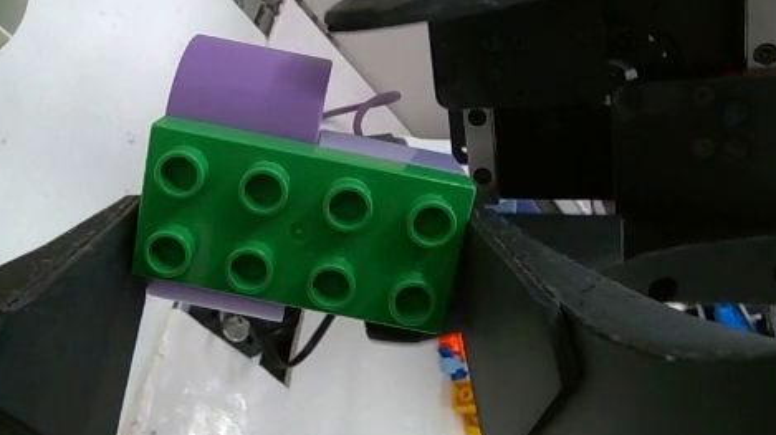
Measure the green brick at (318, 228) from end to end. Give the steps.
Actual size: about 6.3 cm
Opposite edges: (142, 193), (457, 256)
Apparent size = sqrt((457 - 142)^2 + (256 - 193)^2) = 321 px
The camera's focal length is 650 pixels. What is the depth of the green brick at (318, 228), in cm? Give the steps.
Distance = focal length * actual size / apparent size = 650 * 6.3 / 321 = 12.8 cm
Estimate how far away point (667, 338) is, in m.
0.067
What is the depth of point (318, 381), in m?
0.550
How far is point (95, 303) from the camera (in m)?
0.113
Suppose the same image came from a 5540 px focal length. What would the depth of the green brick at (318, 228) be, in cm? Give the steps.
Distance = focal length * actual size / apparent size = 5540 * 6.3 / 321 = 108.7 cm
